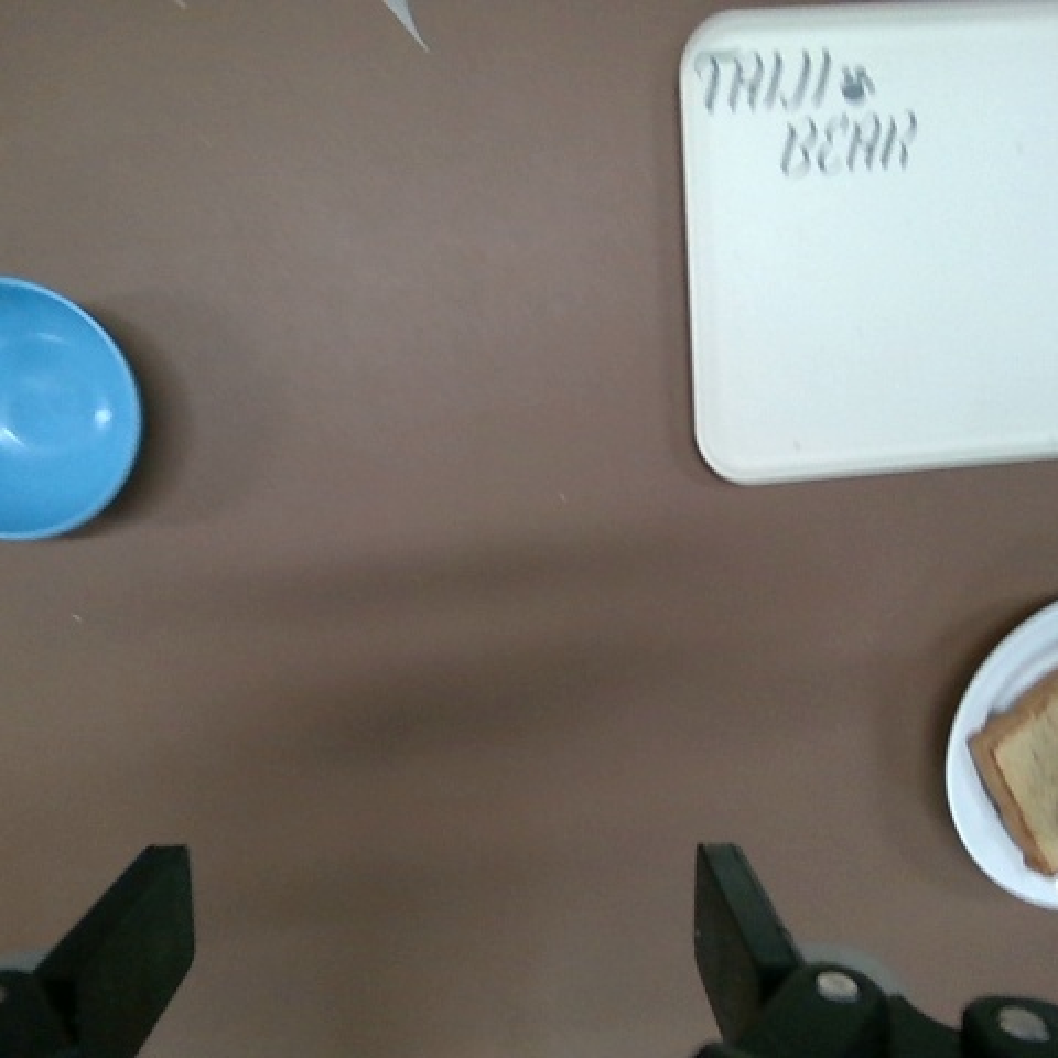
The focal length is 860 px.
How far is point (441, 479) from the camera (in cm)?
51.3
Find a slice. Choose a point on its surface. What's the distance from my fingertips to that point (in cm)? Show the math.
Where the fingertips would meet: pixel (447, 862), depth ≈ 16.4 cm
Slice: pixel (1019, 748), depth ≈ 53.9 cm
Forward = object depth − fingertip depth = 53.9 − 16.4 = 37.5 cm
Right of the fingertips ≈ 34.0 cm
Down from the fingertips ≈ 7.1 cm
Distance = √(forward² + right² + down²) = √(37.5² + 34.0² + 7.1²) = 51.1 cm
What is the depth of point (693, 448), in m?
0.52
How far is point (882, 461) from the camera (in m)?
0.53
